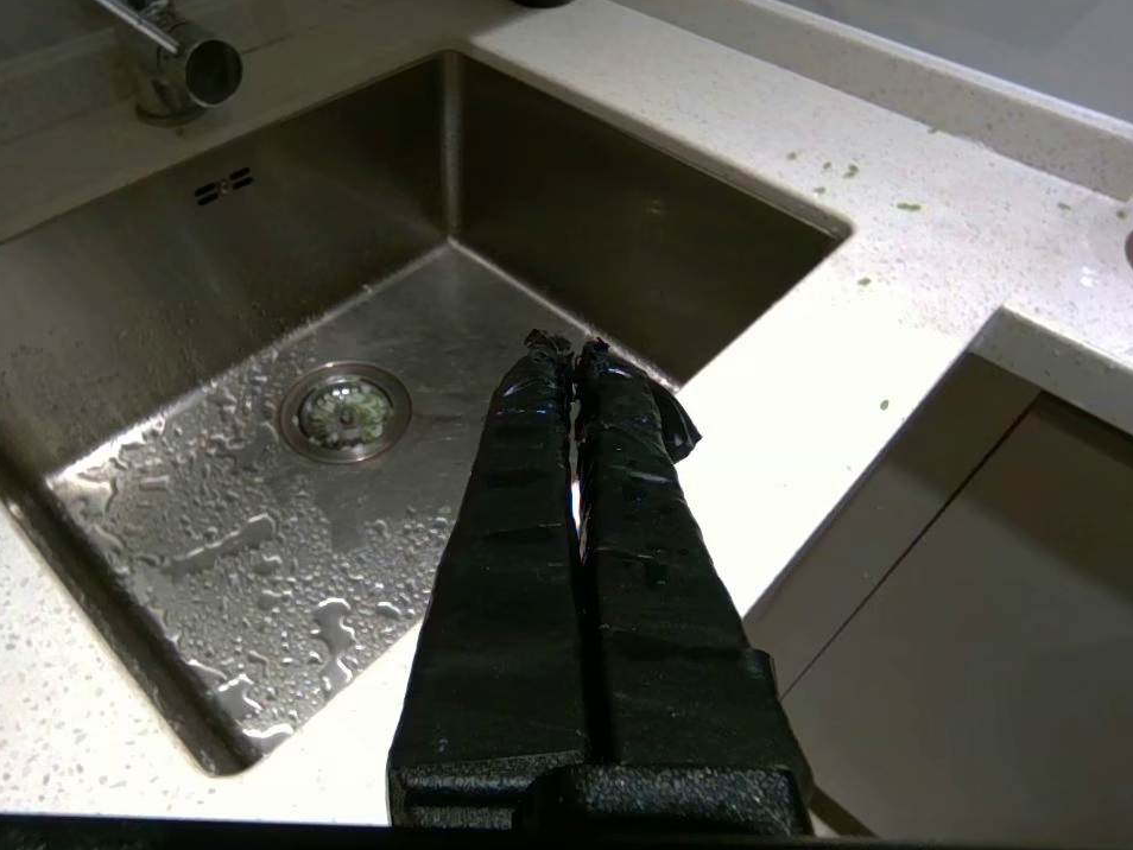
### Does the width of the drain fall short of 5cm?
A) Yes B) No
B) No

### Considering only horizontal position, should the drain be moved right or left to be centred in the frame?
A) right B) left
A) right

